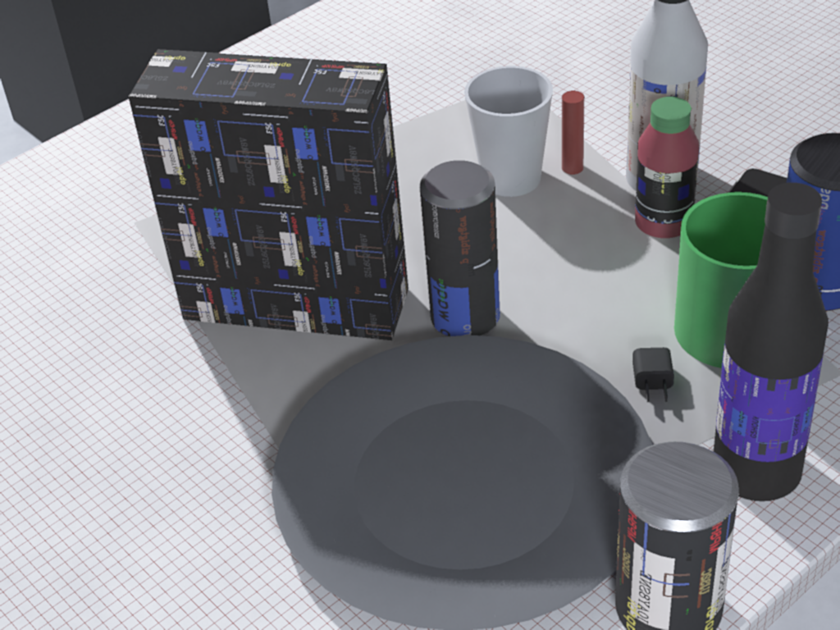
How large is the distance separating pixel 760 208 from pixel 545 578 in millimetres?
321

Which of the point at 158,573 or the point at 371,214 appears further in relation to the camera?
the point at 371,214

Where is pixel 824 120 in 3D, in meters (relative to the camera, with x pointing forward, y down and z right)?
(1.252, -0.169, 0.352)

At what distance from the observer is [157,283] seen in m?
1.153

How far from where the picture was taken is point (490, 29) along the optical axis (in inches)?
54.94

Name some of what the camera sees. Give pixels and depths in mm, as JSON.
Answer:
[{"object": "cylinder", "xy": [572, 132], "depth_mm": 1189}, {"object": "box", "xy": [276, 189], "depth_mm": 1006}]

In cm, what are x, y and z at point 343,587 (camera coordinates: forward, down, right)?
(90.4, 17.1, -4.8)

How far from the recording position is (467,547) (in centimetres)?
93.5

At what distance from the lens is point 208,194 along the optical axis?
40.26 inches

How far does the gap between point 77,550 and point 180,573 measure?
2.96 inches

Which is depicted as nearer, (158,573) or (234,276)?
(158,573)

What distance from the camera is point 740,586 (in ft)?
2.964

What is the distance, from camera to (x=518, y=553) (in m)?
0.929

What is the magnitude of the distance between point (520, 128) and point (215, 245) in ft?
0.872

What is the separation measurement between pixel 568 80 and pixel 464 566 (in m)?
0.559

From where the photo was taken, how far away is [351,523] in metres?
0.952

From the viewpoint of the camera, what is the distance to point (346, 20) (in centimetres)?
142.5

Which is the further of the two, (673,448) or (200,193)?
(200,193)
